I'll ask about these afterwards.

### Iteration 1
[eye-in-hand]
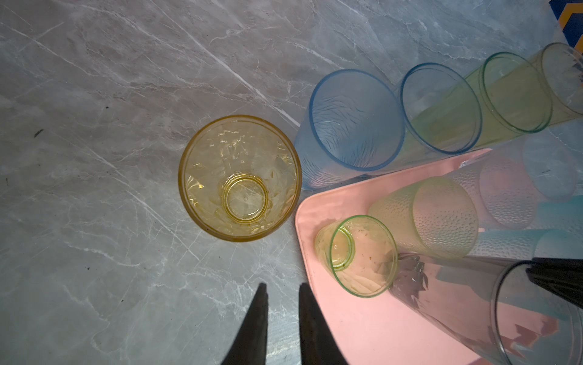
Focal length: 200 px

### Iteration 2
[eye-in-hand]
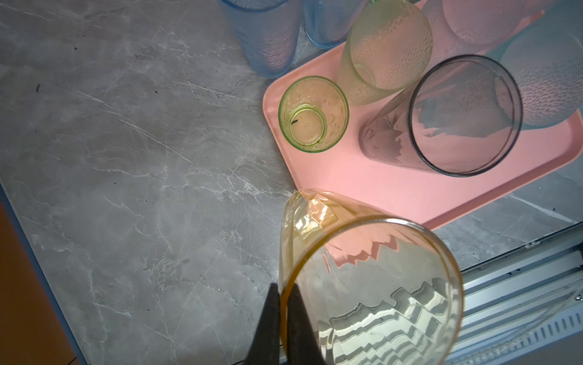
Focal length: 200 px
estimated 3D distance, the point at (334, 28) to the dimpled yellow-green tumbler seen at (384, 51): 79 mm
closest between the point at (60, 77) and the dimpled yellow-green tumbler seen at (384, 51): the dimpled yellow-green tumbler seen at (384, 51)
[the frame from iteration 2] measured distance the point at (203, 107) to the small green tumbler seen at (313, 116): 157 mm
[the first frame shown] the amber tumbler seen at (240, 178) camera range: 275 mm
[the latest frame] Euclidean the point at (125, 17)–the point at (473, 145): 438 mm
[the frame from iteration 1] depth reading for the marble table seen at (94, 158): 252 mm
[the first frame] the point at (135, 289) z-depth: 233 mm
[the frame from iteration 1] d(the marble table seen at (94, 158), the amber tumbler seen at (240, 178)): 178 mm
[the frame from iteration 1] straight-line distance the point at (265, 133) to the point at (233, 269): 176 mm
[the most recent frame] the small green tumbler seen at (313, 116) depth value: 283 mm
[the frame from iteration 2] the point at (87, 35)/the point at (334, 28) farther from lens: the point at (87, 35)
